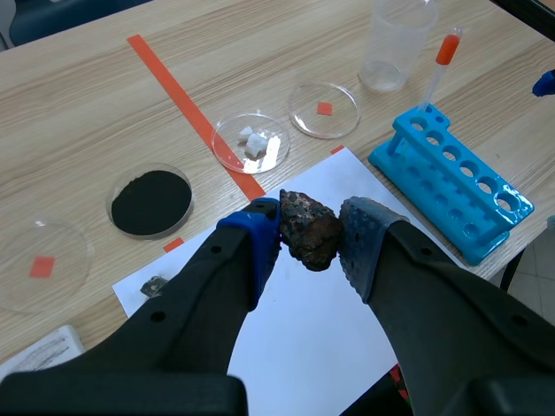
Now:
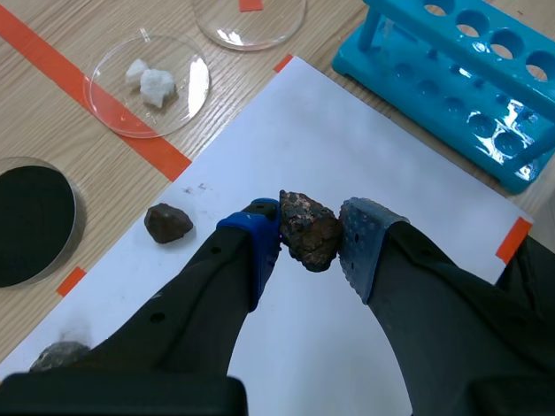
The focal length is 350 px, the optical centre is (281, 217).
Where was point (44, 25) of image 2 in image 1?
[195, 94]
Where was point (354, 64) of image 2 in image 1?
[382, 160]
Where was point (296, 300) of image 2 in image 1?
[313, 293]
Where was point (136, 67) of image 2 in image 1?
[247, 130]
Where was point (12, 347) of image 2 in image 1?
[128, 274]
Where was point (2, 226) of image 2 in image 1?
[141, 201]
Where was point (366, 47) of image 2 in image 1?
[391, 152]
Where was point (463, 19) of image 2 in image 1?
[448, 149]
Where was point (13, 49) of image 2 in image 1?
[174, 103]
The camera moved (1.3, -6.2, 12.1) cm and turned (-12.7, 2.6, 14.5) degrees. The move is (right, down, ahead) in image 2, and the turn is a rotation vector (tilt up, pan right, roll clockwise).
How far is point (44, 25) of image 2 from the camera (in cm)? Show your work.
In image 1: (195, 94)
Lens distortion: small
Without the rotation = (195, 94) rotated by (12.7, -2.6, -14.5) degrees = (126, 28)
Shift in x = 126 − 44 = 82 px
Pixels from centre = 126 − 281 = -155 px
Depth = (focal length × move right − pixels from centre × move ahead) / shift = (350 × 1.3 − (-155) × 12.1) / 82 = (455 − (-1875.5)) / 82 = 2330.5 / 82 = 28.4 cm
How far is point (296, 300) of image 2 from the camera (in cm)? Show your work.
In image 1: (313, 293)
Lens distortion: small
Without the rotation = (313, 293) rotated by (12.7, -2.6, -14.5) degrees = (305, 207)
Shift in y = 207 − 300 = -93 px
Pixels from centre = 207 − 217 = -10 px
Depth = (focal length × move down − pixels from centre × move ahead) / shift = (350 × (-6.2) − (-10) × 12.1) / (-93) = (-2170 − (-121)) / (-93) = -2049 / (-93) = 22.0 cm
